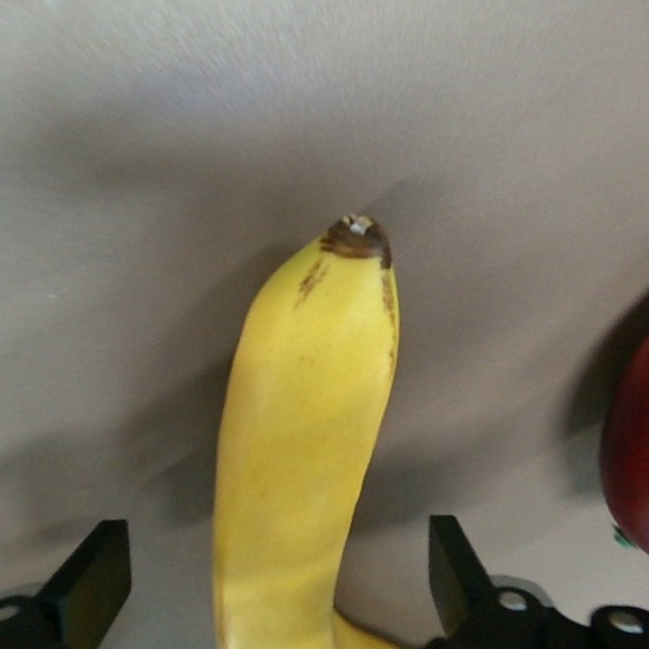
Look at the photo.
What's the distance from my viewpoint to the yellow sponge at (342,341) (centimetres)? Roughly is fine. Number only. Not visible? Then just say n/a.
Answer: n/a
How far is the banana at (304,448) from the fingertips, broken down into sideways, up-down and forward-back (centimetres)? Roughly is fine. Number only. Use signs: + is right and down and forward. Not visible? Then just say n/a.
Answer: (1, -4, -4)
